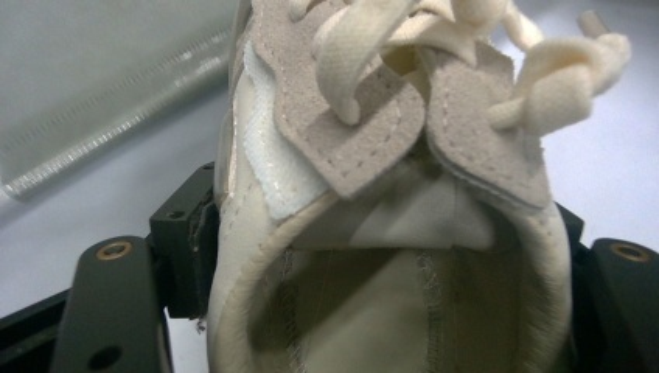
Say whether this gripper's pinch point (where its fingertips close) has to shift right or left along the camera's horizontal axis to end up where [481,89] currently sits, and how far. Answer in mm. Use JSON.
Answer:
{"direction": "right", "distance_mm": 23}

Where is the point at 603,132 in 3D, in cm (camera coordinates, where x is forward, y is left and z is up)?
(17.0, -13.9, 2.7)

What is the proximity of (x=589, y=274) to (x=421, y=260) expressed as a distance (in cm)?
3.5

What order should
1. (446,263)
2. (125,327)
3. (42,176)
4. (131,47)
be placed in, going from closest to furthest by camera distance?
1. (125,327)
2. (446,263)
3. (42,176)
4. (131,47)

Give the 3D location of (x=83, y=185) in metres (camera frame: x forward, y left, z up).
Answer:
(0.144, 0.106, 0.000)

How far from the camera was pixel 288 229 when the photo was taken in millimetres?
57

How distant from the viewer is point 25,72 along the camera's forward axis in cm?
15.6

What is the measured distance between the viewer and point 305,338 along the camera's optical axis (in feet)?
0.284

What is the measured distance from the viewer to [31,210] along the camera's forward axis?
140mm

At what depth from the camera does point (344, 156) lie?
0.179 feet

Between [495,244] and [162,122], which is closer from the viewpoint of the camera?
[495,244]

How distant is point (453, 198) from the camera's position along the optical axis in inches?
2.42

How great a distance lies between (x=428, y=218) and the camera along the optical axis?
63 millimetres

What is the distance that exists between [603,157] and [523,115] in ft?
0.496

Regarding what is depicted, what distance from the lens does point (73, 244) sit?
137mm

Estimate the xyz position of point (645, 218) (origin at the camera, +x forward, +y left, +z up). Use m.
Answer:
(0.158, -0.149, -0.015)

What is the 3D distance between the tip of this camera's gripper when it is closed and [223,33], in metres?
0.113

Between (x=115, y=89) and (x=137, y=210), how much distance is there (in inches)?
2.38

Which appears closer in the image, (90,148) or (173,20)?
(90,148)

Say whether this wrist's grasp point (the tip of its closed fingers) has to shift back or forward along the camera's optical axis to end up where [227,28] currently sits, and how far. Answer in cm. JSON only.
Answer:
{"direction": "forward", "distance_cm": 6.4}

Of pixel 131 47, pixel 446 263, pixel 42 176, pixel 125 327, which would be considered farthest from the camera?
pixel 131 47

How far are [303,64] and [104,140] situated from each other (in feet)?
0.415

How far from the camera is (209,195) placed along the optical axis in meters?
0.082

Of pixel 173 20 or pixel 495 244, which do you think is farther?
pixel 173 20

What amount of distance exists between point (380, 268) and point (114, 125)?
136 millimetres

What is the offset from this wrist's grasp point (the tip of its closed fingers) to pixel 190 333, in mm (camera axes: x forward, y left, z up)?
(19, 57, -60)

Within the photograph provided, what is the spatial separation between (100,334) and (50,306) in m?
0.021
